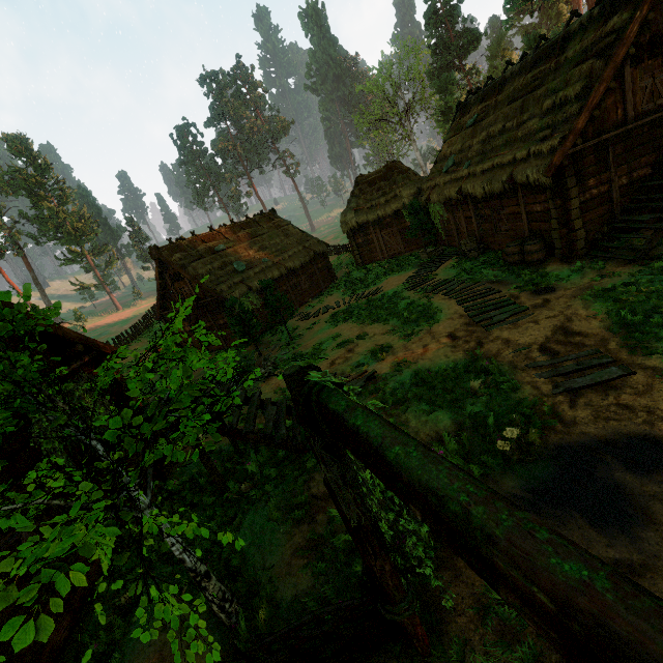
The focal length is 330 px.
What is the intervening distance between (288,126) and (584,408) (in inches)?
3091

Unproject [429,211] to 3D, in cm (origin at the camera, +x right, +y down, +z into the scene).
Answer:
(672, -821, 2275)

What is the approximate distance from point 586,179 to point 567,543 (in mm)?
14771

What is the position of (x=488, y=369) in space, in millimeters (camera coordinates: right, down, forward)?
(3630, 875, 7668)

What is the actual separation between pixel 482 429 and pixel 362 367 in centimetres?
511

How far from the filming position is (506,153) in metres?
14.1

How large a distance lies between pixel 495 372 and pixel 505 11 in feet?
273

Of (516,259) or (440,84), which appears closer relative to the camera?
(516,259)

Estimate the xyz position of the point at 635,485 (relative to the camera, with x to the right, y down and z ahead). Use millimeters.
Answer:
(4120, 2085, 4492)

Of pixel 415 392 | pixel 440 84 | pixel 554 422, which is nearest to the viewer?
pixel 554 422

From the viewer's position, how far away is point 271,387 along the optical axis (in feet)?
43.4

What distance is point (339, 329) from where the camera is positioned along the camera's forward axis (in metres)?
16.0

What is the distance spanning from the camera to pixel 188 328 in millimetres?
24750

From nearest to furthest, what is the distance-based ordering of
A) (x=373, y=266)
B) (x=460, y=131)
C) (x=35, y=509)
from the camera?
(x=35, y=509) → (x=460, y=131) → (x=373, y=266)

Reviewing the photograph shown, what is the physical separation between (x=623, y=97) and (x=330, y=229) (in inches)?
2658

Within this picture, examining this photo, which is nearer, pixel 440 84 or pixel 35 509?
pixel 35 509

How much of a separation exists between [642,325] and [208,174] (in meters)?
77.3

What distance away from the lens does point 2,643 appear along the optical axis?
15.5ft

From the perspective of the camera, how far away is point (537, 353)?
780 cm

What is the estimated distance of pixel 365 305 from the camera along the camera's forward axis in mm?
17922

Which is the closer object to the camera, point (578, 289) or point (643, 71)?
point (578, 289)

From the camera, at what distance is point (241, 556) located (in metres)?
5.68

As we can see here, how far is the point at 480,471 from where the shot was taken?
557 cm
